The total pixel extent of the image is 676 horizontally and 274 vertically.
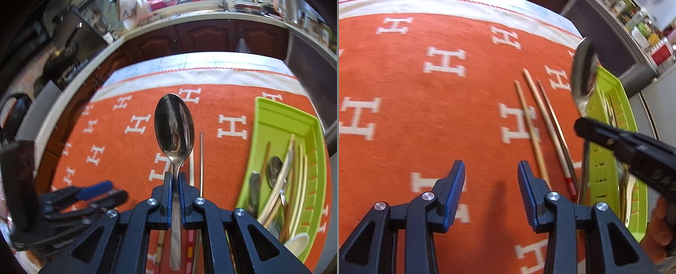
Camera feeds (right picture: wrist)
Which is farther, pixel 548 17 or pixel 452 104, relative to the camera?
pixel 548 17

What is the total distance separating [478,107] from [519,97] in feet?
0.180

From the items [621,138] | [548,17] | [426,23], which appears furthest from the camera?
[548,17]

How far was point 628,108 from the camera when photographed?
0.829 ft

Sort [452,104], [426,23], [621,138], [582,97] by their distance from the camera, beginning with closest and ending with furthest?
1. [621,138]
2. [582,97]
3. [452,104]
4. [426,23]

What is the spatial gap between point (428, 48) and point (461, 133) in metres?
0.119

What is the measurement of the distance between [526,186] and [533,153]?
0.088m

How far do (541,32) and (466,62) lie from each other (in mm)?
207

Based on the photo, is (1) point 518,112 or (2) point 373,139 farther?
(1) point 518,112

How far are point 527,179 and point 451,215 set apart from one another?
50 millimetres

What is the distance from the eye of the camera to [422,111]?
0.472ft

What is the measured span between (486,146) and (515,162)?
0.109 feet

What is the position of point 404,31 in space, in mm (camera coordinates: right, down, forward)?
(-139, -142, 161)

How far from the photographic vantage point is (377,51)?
13.6 centimetres

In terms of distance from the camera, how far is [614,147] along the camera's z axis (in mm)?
109

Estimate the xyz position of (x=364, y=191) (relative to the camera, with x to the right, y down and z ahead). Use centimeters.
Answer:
(-11.8, 5.2, 9.7)

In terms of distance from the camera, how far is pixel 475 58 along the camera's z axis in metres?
0.193

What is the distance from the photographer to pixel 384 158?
11.5 centimetres

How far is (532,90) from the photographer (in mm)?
213

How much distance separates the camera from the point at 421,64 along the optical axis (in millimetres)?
158

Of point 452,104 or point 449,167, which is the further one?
point 452,104

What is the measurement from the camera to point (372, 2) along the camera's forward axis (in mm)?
148

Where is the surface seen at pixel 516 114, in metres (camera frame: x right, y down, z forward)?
(0.011, -0.026, 0.189)
